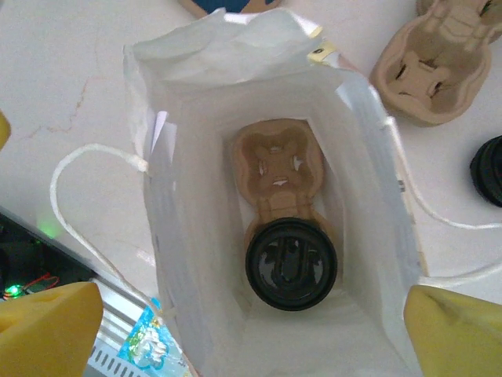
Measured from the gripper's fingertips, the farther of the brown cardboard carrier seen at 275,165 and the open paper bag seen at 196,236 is the brown cardboard carrier.
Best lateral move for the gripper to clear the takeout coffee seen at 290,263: left.
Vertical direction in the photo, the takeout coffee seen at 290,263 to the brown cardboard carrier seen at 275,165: up.
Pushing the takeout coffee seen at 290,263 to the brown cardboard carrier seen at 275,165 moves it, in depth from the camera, farther
